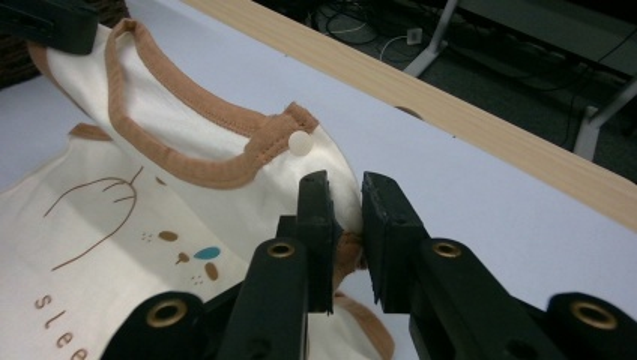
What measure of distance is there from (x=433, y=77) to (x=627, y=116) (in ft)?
2.86

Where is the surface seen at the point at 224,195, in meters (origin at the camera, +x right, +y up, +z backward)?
(-0.036, -0.006, -0.125)

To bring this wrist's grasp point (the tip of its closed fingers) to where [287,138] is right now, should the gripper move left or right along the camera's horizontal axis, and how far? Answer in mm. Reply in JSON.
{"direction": "left", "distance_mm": 18}

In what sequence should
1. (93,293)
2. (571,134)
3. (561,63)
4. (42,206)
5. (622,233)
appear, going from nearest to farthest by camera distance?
(93,293)
(42,206)
(622,233)
(571,134)
(561,63)

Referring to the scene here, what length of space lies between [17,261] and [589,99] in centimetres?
197.2

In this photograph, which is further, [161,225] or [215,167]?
[161,225]

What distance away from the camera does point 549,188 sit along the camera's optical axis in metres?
0.28

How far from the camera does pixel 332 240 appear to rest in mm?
79

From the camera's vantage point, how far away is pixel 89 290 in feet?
0.65

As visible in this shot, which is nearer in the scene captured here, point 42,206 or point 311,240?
point 311,240

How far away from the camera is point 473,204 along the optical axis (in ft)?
0.87

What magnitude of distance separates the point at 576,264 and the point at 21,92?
47.9cm

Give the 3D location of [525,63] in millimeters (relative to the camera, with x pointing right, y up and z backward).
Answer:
(1029, 576, -1610)

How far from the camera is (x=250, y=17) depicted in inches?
17.33

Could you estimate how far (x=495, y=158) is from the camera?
29.6 cm

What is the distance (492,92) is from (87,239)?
1.59 m

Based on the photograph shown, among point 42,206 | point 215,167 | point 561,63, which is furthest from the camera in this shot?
point 561,63

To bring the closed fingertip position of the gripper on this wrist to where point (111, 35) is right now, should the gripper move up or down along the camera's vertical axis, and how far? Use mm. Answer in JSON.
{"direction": "up", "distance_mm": 83}

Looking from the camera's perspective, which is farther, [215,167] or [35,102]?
[35,102]

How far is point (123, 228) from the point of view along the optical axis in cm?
22.3

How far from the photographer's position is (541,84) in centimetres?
151.7

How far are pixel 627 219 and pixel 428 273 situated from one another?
0.36m

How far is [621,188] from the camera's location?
0.33 metres

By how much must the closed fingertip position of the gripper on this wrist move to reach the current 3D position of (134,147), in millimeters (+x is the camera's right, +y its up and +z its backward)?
(-90, 21, -32)

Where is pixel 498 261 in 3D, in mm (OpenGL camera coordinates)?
(132, -60, -238)

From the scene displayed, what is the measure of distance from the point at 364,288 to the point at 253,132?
0.15 meters

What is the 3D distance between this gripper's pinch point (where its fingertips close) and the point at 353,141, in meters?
0.19
